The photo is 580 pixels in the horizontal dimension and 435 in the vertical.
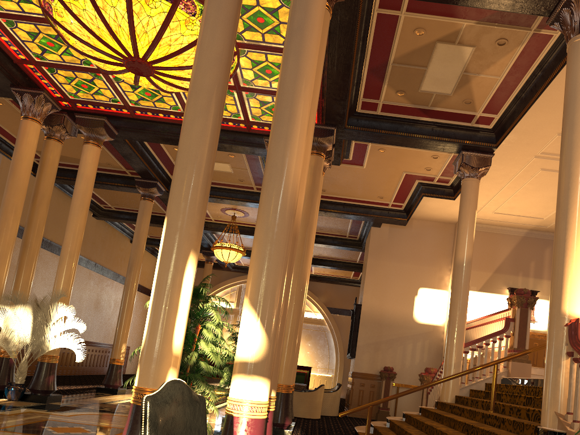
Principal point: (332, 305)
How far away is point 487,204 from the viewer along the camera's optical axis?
44.7ft

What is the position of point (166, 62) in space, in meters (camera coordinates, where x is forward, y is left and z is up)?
(7.61, 2.56, 3.76)

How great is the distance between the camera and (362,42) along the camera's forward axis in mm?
7373

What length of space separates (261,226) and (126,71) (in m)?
5.37

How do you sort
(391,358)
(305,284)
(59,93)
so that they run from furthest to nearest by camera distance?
(391,358), (59,93), (305,284)

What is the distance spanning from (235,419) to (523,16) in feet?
20.7

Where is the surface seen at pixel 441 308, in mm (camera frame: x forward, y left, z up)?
(15238, -3490, -115)

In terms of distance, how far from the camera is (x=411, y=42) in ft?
24.0

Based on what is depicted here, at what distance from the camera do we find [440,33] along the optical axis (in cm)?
708

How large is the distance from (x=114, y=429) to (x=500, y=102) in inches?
326

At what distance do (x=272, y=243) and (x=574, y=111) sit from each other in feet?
12.5

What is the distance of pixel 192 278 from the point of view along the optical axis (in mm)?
4438

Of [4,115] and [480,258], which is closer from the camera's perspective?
[4,115]

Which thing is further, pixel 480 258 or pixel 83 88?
pixel 480 258

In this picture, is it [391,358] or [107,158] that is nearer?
[107,158]

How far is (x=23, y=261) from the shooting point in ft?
32.6

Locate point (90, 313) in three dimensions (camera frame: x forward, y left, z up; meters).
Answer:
(19.26, 9.30, -0.32)

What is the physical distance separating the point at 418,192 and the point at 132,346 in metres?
17.0

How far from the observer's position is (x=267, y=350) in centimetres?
429

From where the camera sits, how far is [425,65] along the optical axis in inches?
308

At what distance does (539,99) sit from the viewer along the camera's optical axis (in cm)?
855

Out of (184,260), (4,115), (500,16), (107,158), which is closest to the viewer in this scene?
(184,260)

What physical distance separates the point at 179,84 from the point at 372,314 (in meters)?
8.85
